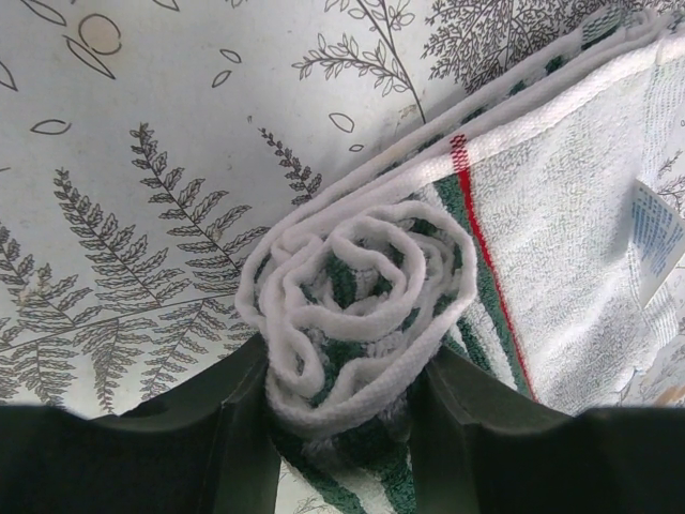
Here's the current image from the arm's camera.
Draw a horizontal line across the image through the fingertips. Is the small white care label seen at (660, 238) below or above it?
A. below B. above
B.
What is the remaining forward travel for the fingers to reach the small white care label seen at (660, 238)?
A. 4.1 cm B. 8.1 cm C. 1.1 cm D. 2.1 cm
A.
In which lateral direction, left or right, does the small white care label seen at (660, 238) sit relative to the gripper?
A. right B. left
A.
